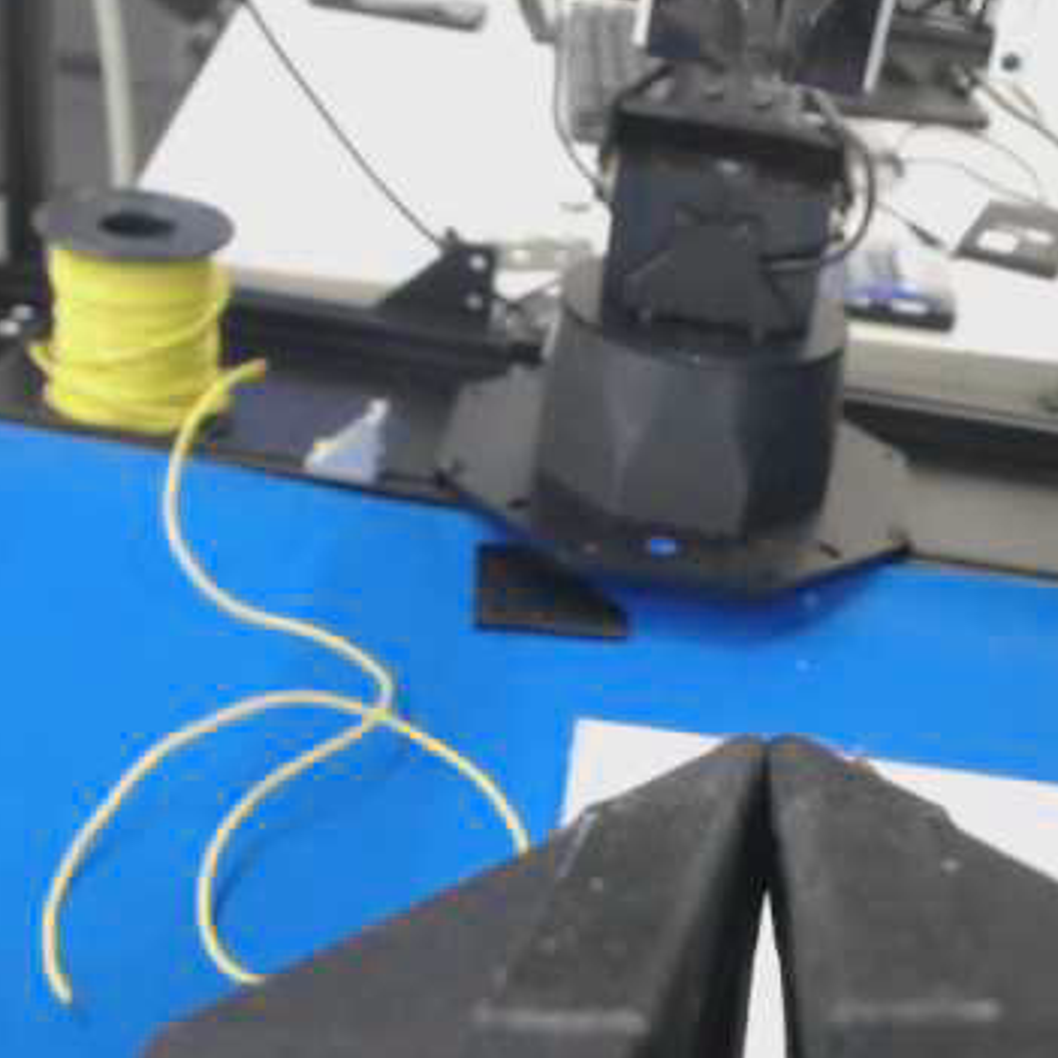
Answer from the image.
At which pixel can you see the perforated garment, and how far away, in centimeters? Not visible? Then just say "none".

none

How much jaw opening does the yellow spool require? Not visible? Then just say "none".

6.4 cm

